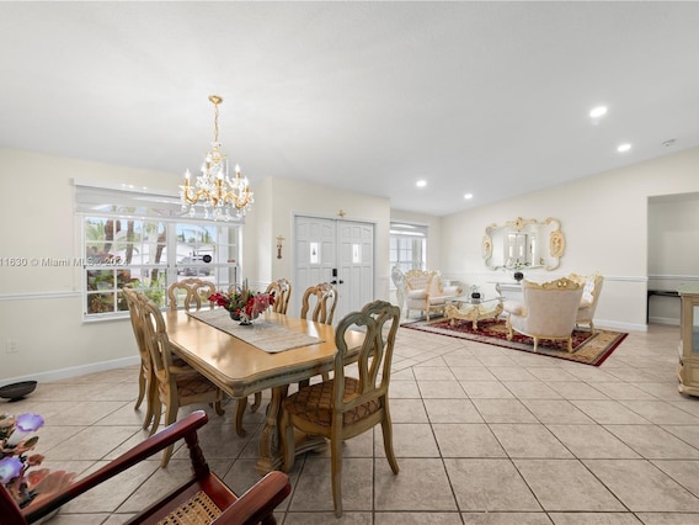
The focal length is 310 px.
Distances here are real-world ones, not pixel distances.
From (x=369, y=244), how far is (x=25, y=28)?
4645 mm

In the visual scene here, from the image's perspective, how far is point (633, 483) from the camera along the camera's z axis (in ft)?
5.44

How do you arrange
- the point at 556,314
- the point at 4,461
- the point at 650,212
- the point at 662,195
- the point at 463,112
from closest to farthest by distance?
the point at 4,461
the point at 463,112
the point at 556,314
the point at 662,195
the point at 650,212

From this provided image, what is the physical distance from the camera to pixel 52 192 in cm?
331

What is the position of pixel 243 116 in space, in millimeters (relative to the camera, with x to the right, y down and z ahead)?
(-962, -1331, 2901)

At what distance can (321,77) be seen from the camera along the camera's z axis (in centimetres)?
242

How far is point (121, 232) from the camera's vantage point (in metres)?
3.76

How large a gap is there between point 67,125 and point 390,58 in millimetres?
2838

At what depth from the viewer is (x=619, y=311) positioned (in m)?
5.21

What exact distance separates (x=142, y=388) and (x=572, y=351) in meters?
4.81

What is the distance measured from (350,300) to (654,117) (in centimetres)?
471

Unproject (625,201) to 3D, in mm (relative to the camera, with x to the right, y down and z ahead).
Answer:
(4740, -1044, 5117)

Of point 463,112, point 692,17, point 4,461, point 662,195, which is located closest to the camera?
point 4,461

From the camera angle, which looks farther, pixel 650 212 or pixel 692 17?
pixel 650 212

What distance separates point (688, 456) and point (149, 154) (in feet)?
17.0

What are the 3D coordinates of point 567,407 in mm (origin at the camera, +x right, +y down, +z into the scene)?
(1841, 1215, 2536)

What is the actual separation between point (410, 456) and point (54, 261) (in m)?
3.85

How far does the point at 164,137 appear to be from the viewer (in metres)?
3.18

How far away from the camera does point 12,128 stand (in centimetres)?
283

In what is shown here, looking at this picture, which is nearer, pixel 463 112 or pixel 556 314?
pixel 463 112

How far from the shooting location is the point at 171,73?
2.26 meters

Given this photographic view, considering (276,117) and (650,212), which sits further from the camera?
(650,212)

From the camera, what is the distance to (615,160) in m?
4.81
